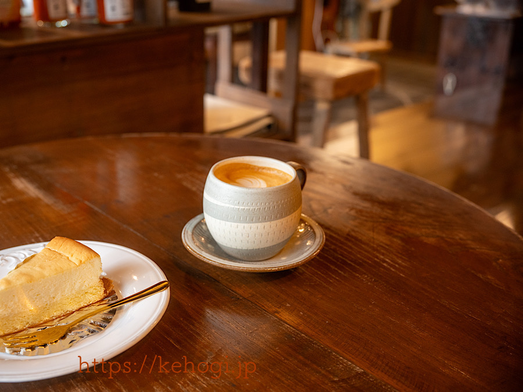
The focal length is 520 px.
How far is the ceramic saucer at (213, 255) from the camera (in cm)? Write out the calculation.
Edges: (182, 242), (324, 243)
True size ≈ 18.7 cm
Size in pixels = √((324 - 182)² + (243 - 242)²) = 142 px
Distance = focal length · true size / size in pixels = 520 · 18.7 / 142 = 68.5 cm
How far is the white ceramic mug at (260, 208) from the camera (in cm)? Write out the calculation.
Edges: (254, 156), (254, 261)
True size ≈ 13.0 cm
Size in pixels = 261 - 156 = 105 px
Distance = focal length · true size / size in pixels = 520 · 13.0 / 105 = 64.4 cm
